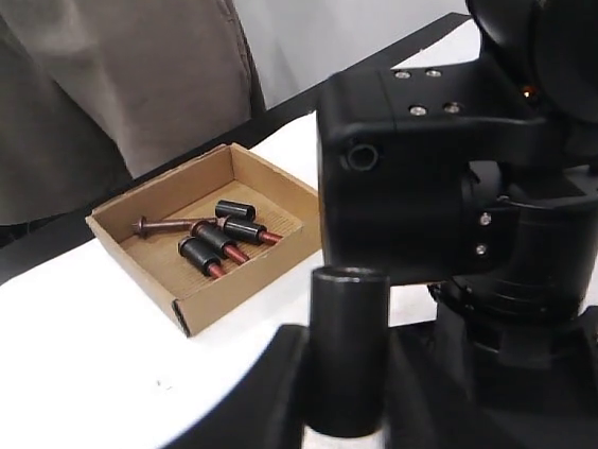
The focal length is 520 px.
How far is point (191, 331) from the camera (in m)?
0.382
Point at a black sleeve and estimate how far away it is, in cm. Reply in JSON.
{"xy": [345, 350], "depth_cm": 10.8}
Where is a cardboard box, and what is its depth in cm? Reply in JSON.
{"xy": [203, 304], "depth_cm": 37.5}
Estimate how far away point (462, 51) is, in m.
0.746
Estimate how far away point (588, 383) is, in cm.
18.2
